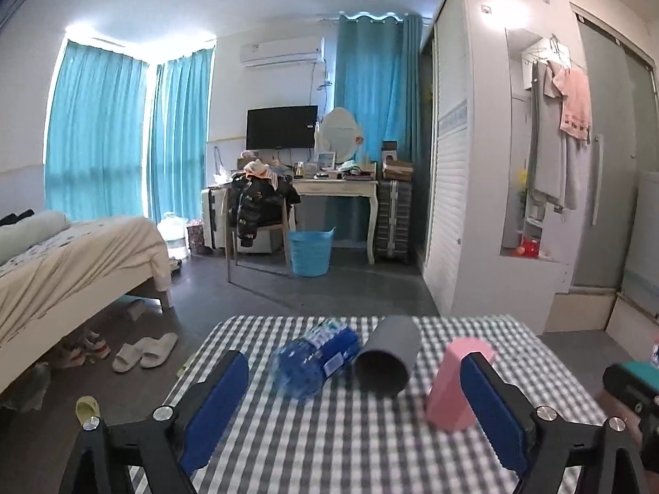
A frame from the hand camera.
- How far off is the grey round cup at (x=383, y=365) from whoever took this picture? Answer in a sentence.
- By my estimate, the grey round cup at (x=383, y=365) is 37.1 centimetres from the camera.
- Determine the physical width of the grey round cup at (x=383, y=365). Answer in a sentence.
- Width-wise, the grey round cup at (x=383, y=365) comes in at 6.4 centimetres.
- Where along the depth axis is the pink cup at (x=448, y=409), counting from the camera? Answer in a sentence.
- The camera sees the pink cup at (x=448, y=409) at a depth of 27.2 centimetres.
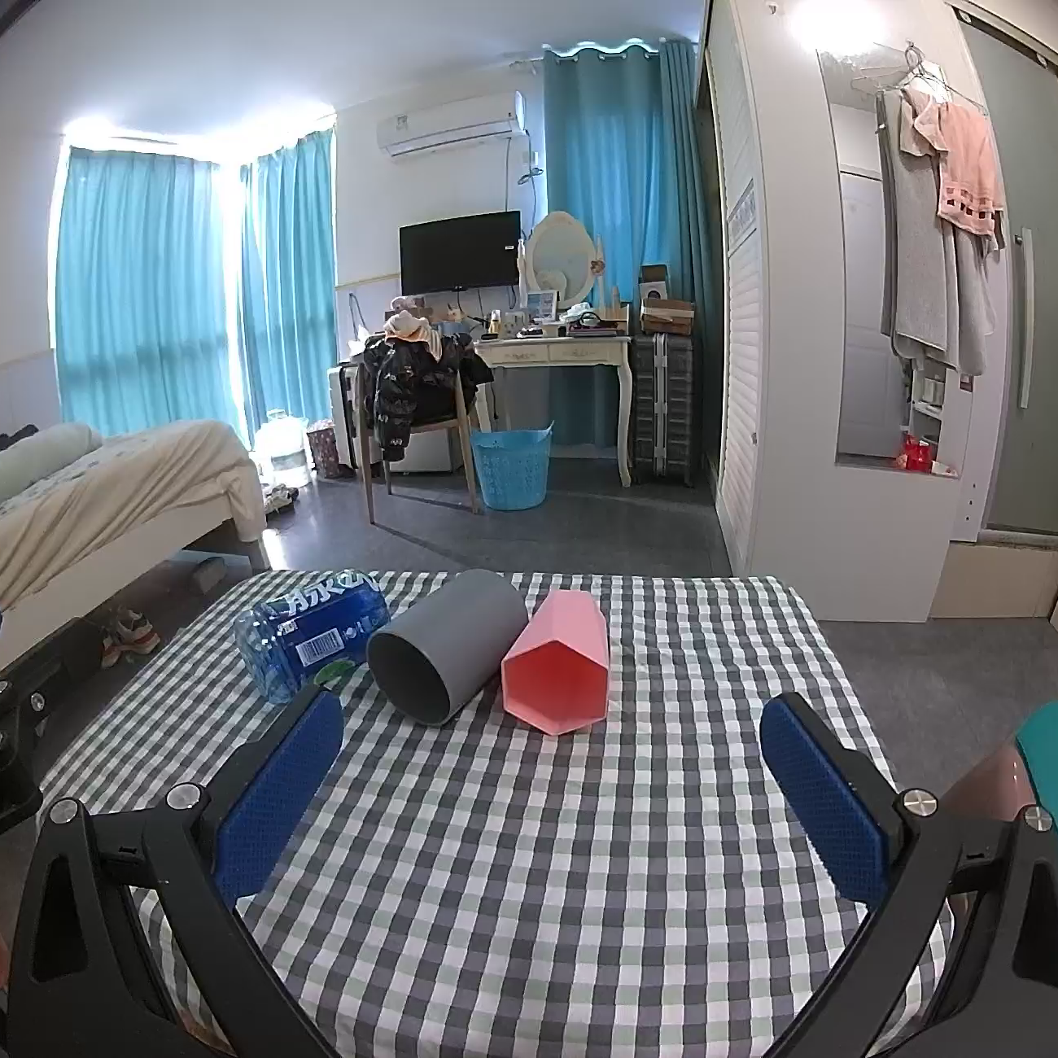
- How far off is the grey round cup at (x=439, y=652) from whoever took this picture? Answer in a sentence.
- By my estimate, the grey round cup at (x=439, y=652) is 29.2 centimetres from the camera.
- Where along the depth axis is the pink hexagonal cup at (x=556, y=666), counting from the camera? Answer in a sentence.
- The camera sees the pink hexagonal cup at (x=556, y=666) at a depth of 28.1 centimetres.
